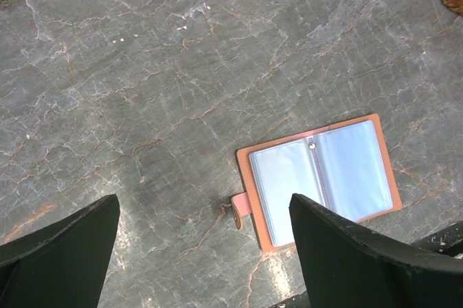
With 20 cm more along my pointing direction, would I still be short of the wallet?
[a] Yes
[b] No
b
Please say whether the wallet lies to the right of the robot's hand.
[a] Yes
[b] No
a
